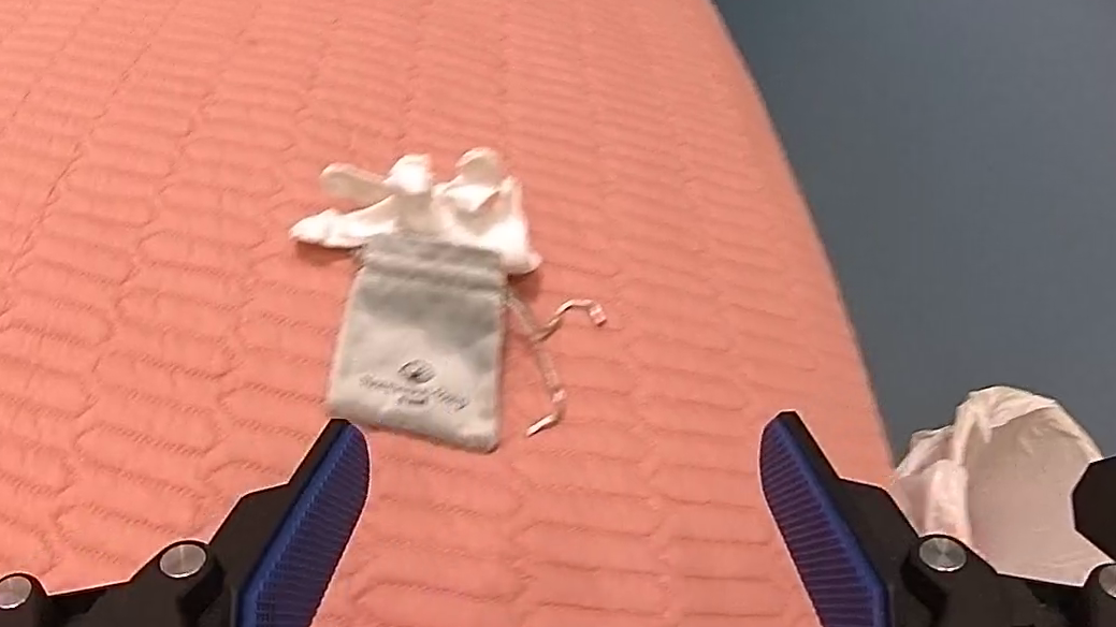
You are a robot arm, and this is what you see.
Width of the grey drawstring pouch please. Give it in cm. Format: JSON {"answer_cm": 7.4}
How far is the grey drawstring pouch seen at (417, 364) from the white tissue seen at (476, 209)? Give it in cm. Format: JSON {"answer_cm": 8.1}
